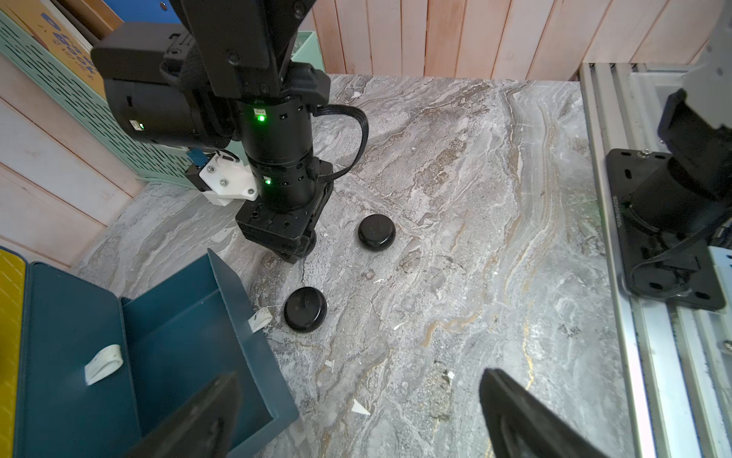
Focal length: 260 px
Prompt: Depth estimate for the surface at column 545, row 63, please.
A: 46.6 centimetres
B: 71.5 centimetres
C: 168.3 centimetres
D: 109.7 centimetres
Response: A: 46.6 centimetres

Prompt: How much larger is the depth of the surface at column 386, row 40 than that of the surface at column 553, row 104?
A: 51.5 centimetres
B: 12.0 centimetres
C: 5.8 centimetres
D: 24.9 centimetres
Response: B: 12.0 centimetres

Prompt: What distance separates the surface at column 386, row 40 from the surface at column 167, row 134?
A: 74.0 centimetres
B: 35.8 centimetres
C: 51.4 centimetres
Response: C: 51.4 centimetres

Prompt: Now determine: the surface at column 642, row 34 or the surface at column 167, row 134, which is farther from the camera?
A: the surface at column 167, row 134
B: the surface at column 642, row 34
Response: B: the surface at column 642, row 34

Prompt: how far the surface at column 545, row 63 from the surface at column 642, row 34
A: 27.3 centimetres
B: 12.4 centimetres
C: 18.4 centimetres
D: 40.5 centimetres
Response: B: 12.4 centimetres

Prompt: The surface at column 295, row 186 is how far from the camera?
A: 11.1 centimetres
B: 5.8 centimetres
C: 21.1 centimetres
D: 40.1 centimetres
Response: C: 21.1 centimetres

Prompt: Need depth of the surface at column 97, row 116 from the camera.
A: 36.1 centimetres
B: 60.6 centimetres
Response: A: 36.1 centimetres

